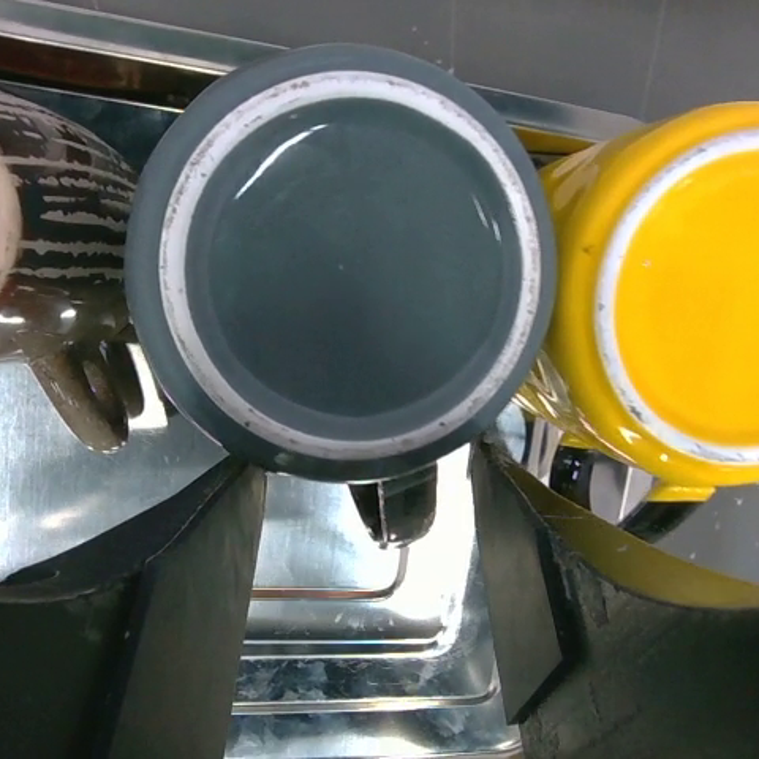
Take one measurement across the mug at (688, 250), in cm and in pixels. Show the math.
Actual span ≈ 8.0 cm
Opposite edges: (688, 113), (688, 492)
Span in the image = 492 − 113 = 379 px
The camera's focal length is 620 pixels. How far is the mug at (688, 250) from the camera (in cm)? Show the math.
Depth = focal length × actual span ÷ span in the image = 620 × 8.0 ÷ 379 = 13.1 cm
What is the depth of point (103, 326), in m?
0.14
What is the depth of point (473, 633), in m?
0.23
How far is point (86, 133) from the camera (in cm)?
13.6
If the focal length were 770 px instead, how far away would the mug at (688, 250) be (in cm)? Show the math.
Depth = focal length × actual span ÷ span in the image = 770 × 8.0 ÷ 379 = 16.3 cm
